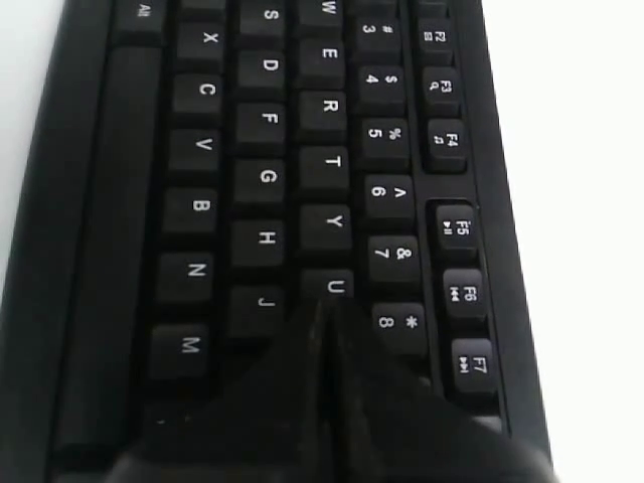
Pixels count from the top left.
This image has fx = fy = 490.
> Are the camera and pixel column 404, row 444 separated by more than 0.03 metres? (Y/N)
Y
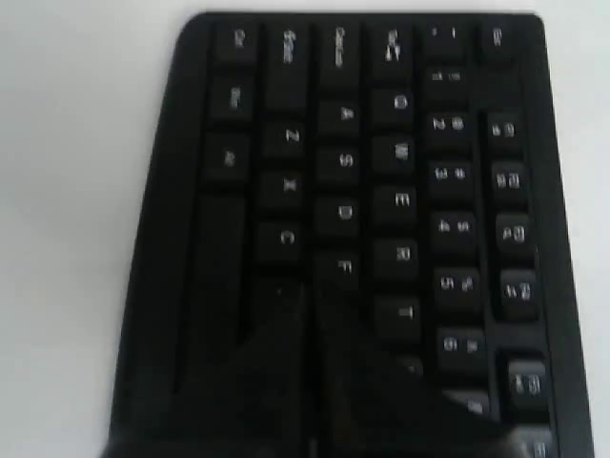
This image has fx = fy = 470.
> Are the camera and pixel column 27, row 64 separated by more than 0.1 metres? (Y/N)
Y
